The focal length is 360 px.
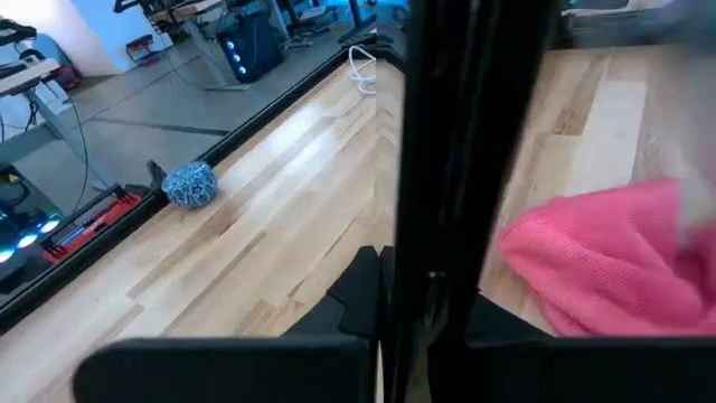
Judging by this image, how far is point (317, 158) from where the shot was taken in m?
0.469

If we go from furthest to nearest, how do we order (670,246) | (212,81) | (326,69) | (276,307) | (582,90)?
(212,81) → (326,69) → (582,90) → (276,307) → (670,246)

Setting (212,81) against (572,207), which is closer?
(572,207)

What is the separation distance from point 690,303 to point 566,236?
0.226 feet

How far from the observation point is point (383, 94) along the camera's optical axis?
1.826 ft

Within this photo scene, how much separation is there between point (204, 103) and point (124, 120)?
1.020 metres

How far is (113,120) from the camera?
3919mm

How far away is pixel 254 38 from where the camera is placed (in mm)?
3695

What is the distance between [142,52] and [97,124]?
3.496 feet

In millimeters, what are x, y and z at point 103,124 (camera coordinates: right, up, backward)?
(-2791, 869, -3890)

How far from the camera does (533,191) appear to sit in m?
0.322

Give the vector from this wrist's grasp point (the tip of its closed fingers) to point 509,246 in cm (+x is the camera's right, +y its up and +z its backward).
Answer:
(9.6, -1.1, -14.7)

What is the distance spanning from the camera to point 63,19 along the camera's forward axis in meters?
3.887

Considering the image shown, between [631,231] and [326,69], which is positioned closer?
[631,231]

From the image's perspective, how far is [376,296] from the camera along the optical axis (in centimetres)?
7.3

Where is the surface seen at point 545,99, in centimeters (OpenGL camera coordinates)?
(22.2, 12.7, -43.1)

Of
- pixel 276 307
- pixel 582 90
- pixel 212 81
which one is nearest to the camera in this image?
pixel 276 307

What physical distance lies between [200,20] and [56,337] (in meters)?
4.260

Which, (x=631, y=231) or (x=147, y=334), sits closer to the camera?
(x=631, y=231)

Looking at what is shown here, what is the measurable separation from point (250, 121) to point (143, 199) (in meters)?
0.201

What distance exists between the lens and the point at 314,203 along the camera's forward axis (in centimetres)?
39.8

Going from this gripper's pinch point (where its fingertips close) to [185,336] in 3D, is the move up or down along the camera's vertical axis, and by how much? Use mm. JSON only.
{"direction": "down", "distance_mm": 92}

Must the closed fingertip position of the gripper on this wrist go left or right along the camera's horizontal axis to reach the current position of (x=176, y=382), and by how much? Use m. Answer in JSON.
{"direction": "left", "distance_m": 0.028}

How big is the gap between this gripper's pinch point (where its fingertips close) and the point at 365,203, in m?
0.265

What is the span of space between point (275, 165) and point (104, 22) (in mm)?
4914

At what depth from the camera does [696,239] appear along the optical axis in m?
0.227

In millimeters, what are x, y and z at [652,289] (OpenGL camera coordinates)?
(159, -46, -195)
